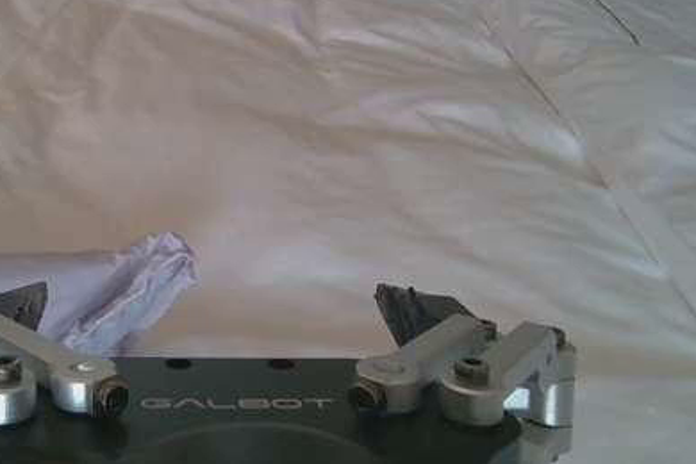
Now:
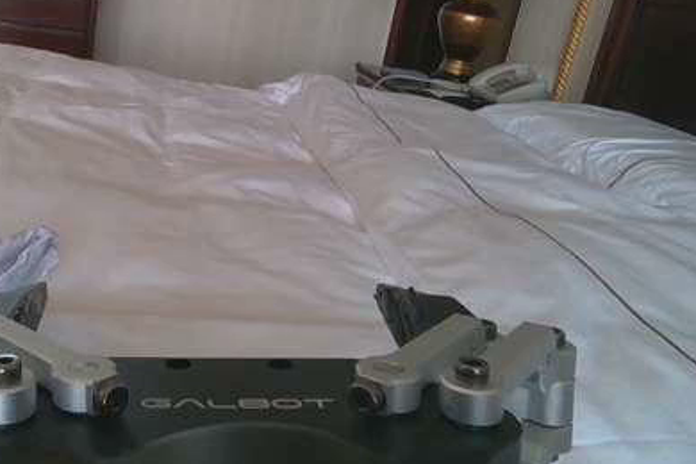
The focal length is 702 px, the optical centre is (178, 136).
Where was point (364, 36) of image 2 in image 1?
out of view
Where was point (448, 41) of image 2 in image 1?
out of view
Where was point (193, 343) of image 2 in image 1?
hidden
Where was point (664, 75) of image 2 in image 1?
out of view
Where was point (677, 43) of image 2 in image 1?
out of view
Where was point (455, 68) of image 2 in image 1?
out of view
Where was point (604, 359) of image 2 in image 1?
out of view
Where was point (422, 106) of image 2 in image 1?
out of view
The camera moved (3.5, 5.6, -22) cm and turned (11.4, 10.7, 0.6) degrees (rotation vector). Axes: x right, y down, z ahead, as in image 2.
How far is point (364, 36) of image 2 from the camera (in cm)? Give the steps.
Same point in image 1: out of view, so can't triangulate
Depth ≈ 385.3 cm
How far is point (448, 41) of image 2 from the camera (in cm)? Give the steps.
Same point in image 1: out of view, so can't triangulate
Depth ≈ 253.7 cm
